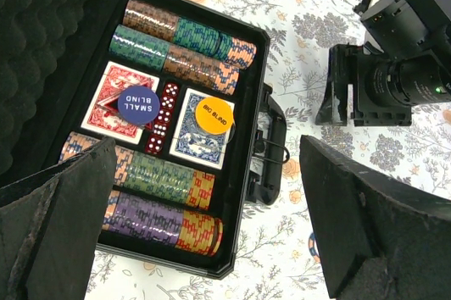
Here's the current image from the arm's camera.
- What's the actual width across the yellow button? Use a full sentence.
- Width-wise, the yellow button comes in at 1.9 inches.
